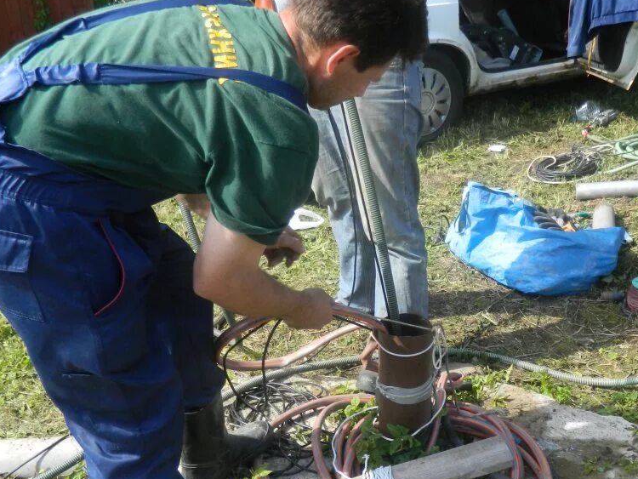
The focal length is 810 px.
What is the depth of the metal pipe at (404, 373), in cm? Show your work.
Endpoints: (413, 314), (410, 433)
Actual size ≈ 38.2 cm
Size in the image = √((413 − 410)² + (433 − 314)²) = 119 px
Depth = focal length × actual size ÷ size in the image = 810 × 38.2 ÷ 119 = 260.0 cm
